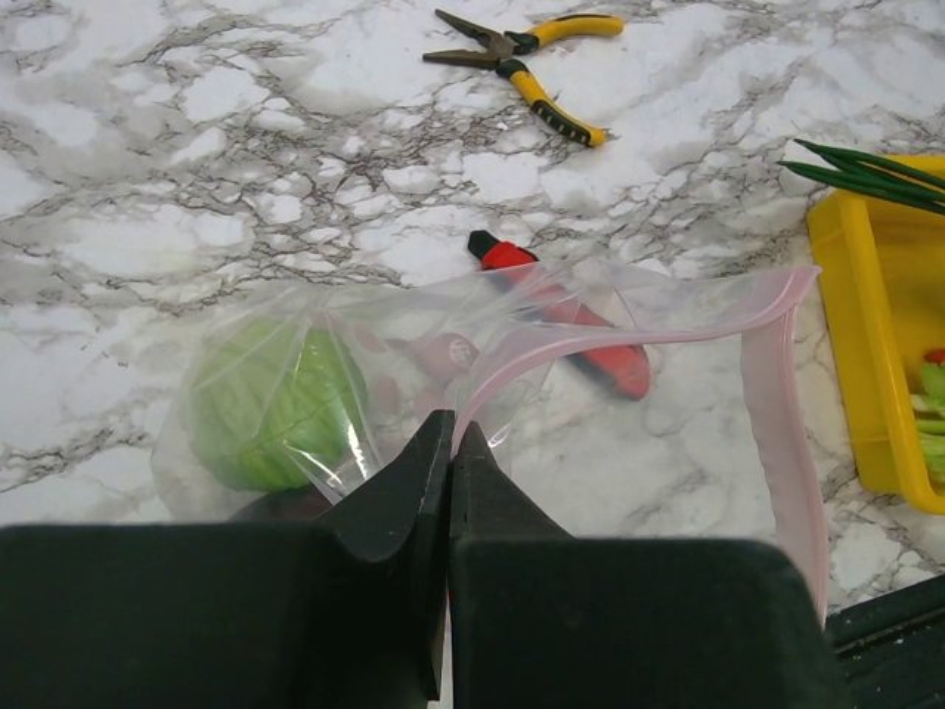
**Question:** Tell me how much farther the gripper must advance to line up with the green cabbage at x=276, y=398. Report lengths in centimeters.
**Answer:** 9.1cm

**Question:** How far in the gripper's pointing direction does the yellow tray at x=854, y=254 lie beyond the fingertips (centimeters)?
**Answer:** 22.7cm

**Question:** Is the yellow tray located at the right of the gripper, in this picture?
**Answer:** yes

**Question:** Tell me the sideways distance I'd have to cover to line up with the green cabbage at x=276, y=398. Report lengths in centimeters.
**Answer:** left by 9.4cm

